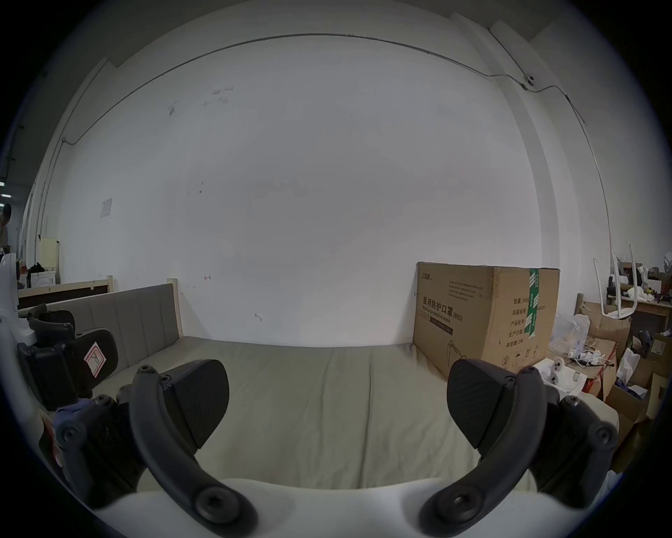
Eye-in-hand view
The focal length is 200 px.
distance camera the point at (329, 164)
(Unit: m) approximately 1.05 m
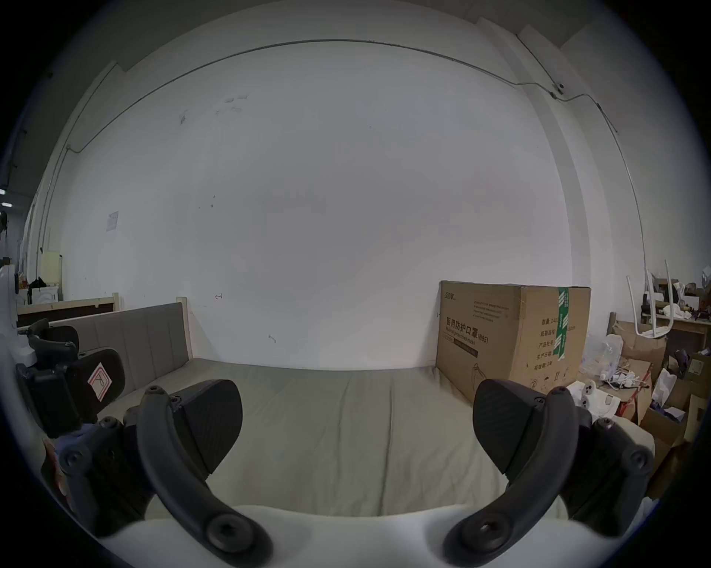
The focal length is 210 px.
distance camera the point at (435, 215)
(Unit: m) approximately 1.09 m
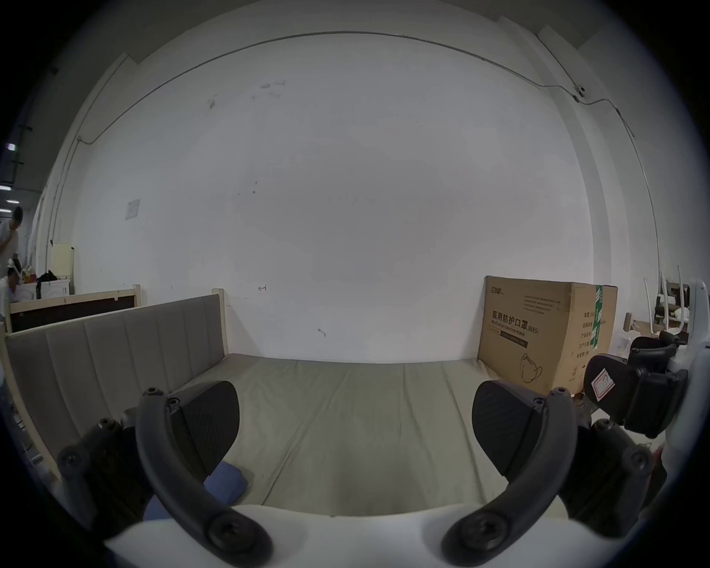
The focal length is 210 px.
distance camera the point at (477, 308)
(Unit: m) approximately 1.08 m
